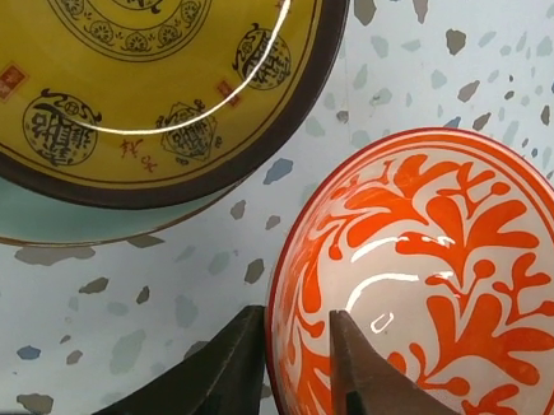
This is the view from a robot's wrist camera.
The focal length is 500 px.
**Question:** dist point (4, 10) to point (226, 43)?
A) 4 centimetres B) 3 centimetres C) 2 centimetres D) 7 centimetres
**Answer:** D

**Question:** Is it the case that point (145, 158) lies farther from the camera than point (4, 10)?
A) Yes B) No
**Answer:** A

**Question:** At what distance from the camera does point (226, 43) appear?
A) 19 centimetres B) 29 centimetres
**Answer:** A

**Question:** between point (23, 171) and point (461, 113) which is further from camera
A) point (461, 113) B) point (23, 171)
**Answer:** A

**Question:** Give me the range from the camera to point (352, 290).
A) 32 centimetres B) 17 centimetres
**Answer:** B

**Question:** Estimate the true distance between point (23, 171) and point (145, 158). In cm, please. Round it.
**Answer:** 4 centimetres

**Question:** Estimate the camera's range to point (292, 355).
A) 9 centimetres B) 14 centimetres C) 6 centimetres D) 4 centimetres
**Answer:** B

